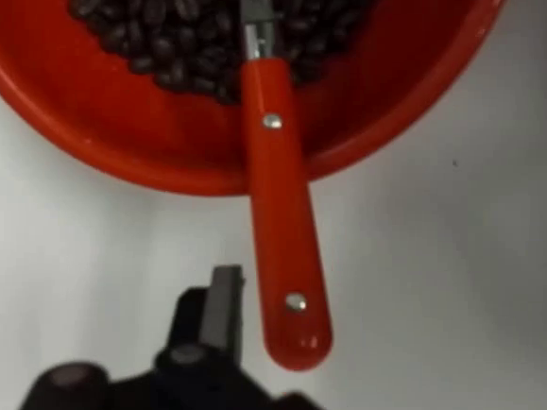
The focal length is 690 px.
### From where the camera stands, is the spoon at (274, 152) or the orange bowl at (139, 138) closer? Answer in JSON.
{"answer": "spoon"}

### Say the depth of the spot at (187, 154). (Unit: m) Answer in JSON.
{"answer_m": 0.217}

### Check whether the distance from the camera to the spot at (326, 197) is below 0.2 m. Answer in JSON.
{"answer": false}

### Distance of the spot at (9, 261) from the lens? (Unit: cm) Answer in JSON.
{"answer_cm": 26.5}

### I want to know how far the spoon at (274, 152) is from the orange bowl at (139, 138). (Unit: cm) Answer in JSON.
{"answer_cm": 5.9}

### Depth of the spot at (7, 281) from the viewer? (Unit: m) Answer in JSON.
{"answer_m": 0.267}

